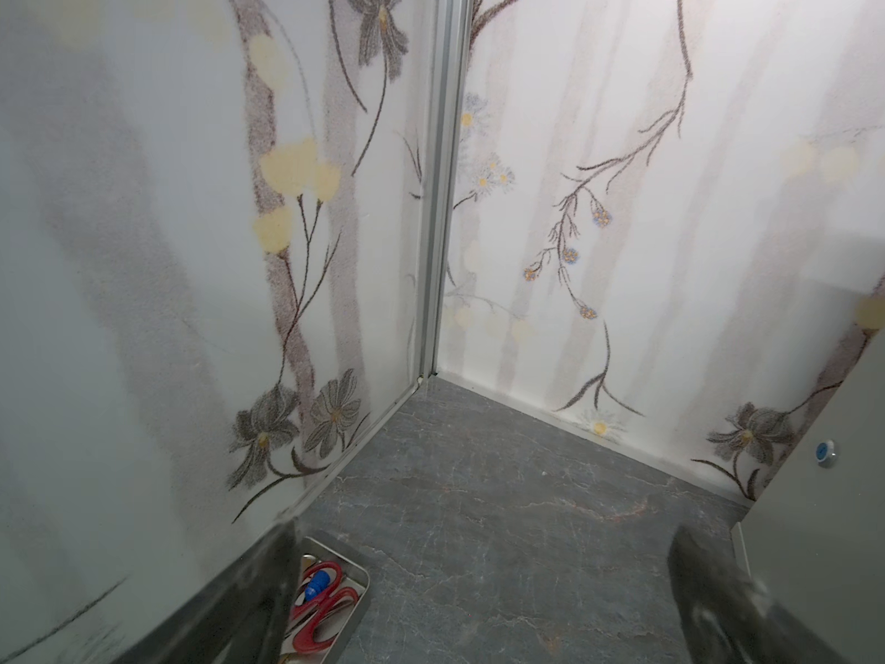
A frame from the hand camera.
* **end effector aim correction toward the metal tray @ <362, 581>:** left 11 cm; down 26 cm
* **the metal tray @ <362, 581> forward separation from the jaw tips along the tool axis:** 15 cm
